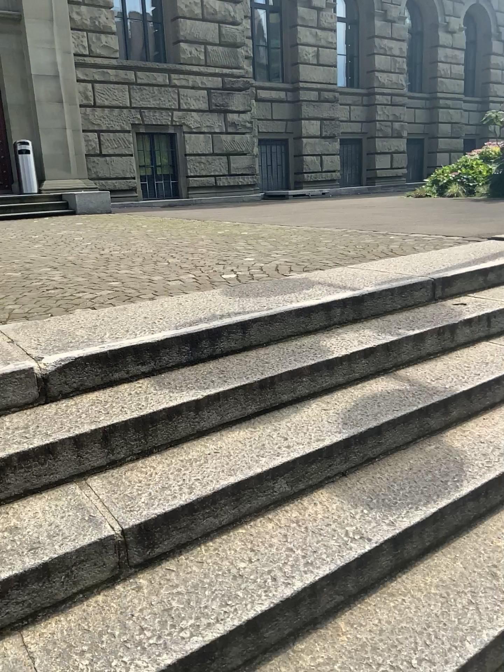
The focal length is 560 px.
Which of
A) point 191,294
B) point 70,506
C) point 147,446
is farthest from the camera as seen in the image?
point 191,294

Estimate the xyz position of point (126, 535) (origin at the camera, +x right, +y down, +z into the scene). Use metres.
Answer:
(-0.33, 0.55, 1.49)

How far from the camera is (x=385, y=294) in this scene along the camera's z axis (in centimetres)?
296

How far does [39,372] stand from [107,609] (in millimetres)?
850

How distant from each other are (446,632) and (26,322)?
206 centimetres

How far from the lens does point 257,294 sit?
2.88 m

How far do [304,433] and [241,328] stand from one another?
0.59 m

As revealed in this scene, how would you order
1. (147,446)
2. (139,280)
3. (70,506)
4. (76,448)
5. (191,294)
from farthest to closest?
(139,280), (191,294), (147,446), (76,448), (70,506)

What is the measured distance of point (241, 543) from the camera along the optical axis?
165cm

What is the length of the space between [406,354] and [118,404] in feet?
4.35

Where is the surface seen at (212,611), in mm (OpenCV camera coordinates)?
(-96, 713, 1407)

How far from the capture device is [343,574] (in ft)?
5.02

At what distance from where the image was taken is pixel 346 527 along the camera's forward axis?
1.71m

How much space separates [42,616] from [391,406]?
4.63ft

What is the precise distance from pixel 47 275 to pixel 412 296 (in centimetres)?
226

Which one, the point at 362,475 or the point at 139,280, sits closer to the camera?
the point at 362,475

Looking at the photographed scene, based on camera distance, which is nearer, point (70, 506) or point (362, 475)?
point (70, 506)

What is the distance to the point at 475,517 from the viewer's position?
180 cm

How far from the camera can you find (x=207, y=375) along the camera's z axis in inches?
85.2

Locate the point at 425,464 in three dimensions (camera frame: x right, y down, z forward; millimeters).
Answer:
(629, 491, 2016)

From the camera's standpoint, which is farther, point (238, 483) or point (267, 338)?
point (267, 338)

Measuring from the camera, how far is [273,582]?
149cm

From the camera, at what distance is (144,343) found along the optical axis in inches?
85.1
